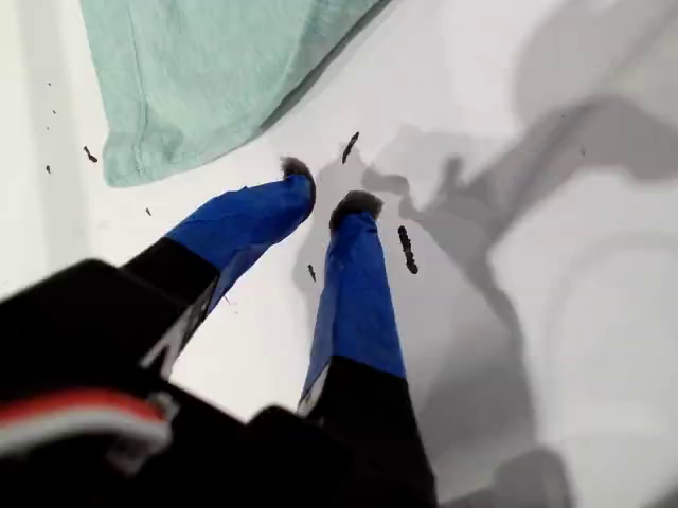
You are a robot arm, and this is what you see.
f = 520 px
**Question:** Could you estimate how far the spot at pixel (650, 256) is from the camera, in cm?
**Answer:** about 15cm

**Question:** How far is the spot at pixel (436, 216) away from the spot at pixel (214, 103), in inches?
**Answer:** about 4in

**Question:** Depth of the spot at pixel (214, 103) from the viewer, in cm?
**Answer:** about 21cm

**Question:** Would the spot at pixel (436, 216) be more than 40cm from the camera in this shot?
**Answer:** no

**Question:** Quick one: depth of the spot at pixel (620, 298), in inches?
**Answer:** about 6in

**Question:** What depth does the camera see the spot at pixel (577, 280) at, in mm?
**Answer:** about 164mm

